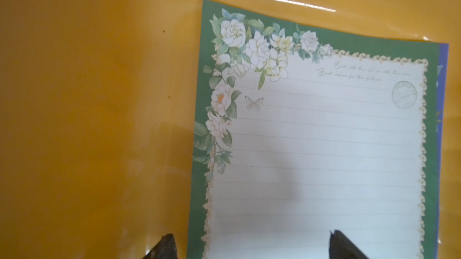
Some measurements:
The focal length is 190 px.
how much to move the arm left or right and up or down so it lines up with the green-edged flowery letter sheet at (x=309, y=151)
(A) left 1.4 in, then up 1.0 in
(B) right 1.4 in, then down 1.0 in
(C) right 1.4 in, then up 1.0 in
(D) left 1.4 in, then down 1.0 in
Answer: C
Approach-axis distance from fingertips to the green-edged flowery letter sheet, please.
(A) 0.3 in
(B) 1.5 in
(C) 0.1 in
(D) 0.7 in
Answer: B
